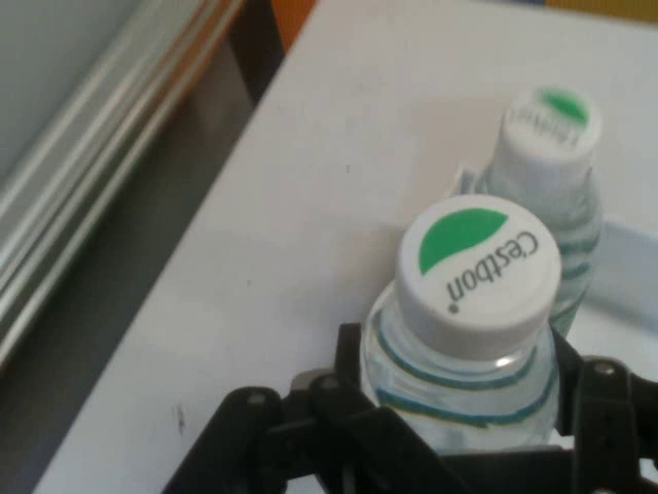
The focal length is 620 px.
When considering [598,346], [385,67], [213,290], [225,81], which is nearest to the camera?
[598,346]

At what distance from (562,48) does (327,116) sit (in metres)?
0.201

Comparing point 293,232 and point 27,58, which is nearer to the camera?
point 293,232

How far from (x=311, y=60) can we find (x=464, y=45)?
0.132 m

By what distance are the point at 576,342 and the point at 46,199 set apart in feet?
1.456

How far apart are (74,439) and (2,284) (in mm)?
190

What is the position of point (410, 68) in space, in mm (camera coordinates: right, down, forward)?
(68, -150, 526)

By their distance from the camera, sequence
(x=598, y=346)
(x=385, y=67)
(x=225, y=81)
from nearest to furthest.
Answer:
(x=598, y=346), (x=385, y=67), (x=225, y=81)

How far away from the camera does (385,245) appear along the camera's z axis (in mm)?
440

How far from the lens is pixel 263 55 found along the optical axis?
0.966 m

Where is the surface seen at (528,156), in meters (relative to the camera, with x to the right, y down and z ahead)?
(0.069, -0.031, 0.215)

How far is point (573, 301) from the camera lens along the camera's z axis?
0.281 meters

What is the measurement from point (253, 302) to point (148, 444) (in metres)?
0.111

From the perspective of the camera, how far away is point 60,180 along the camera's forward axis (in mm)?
558

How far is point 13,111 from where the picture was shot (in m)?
0.555

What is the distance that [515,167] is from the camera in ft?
0.727

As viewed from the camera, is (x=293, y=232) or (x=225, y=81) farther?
(x=225, y=81)

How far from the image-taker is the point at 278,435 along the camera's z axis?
4.92 inches

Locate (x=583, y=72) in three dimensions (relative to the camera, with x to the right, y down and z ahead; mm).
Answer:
(201, -138, 497)

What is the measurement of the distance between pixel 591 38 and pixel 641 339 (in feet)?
0.871

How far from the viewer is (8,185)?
0.559 meters

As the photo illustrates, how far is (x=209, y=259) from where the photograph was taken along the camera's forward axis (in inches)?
17.81

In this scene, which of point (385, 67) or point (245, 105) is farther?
point (245, 105)
